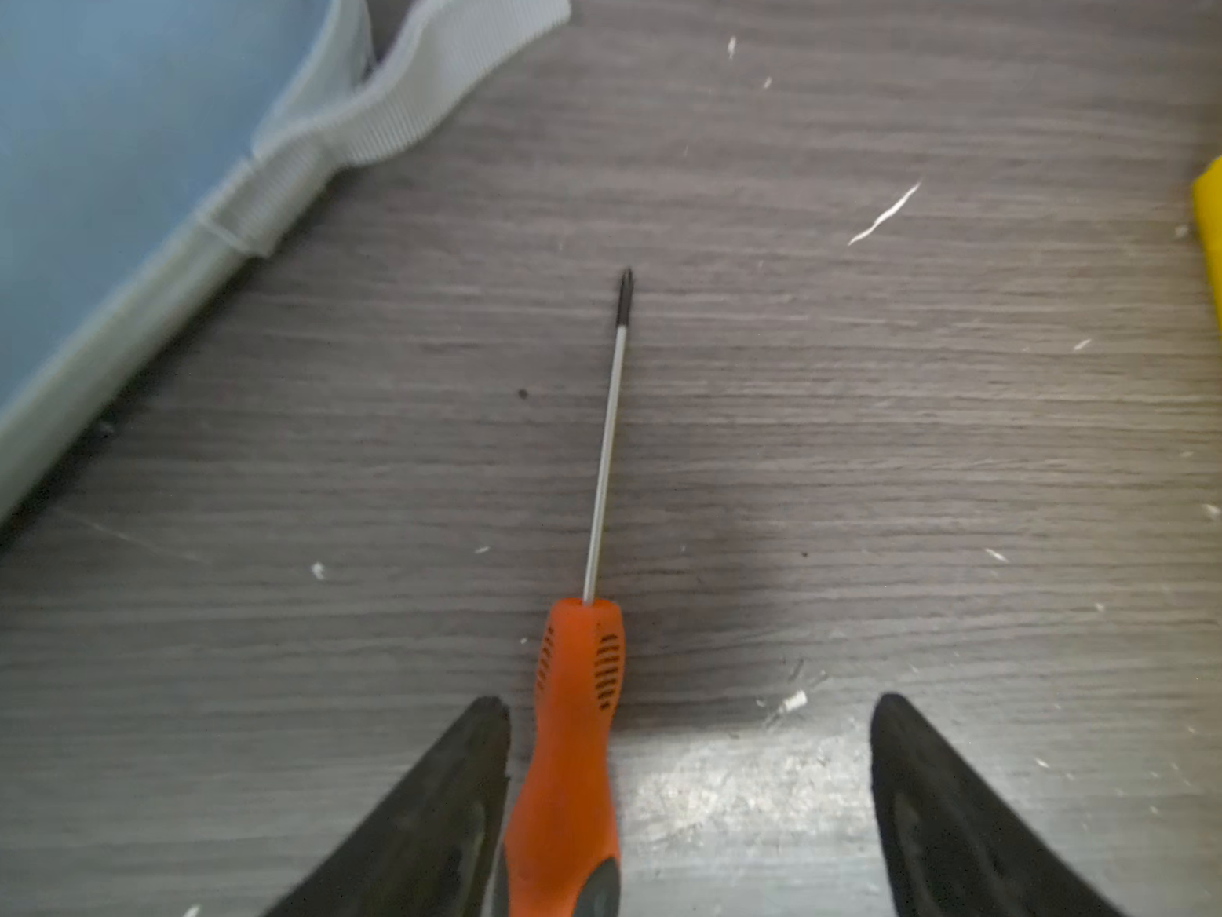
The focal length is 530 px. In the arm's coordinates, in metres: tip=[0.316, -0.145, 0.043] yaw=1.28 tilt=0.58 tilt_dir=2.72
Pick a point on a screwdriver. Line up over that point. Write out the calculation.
Screwdriver: pixel (557, 872)
Where the gripper would land: (662, 675)
Offset right in the image ≈ -0.020 m
Offset up in the image ≈ -0.021 m
Image right, in the arm's axes = (cos(yaw), sin(yaw)) = (cos(1.28), sin(1.28)) = (0.287, 0.958)
Image up, in the arm's axes = (-sin(yaw), cos(yaw)) = (-0.958, 0.287)
Move = offset right × image right + offset up × image up = -0.020 × (0.287, 0.958) + (-0.021) × (-0.958, 0.287) = (0.014, -0.025) m
New position = tip + move = (0.316, -0.145) + (0.014, -0.025) = (0.330, -0.170) m
Length of the move = √(0.014² + (-0.025)²) = 0.029 m
Lined up before moving (within 0.02 m)? 0.029 ≥ 0.02, so no
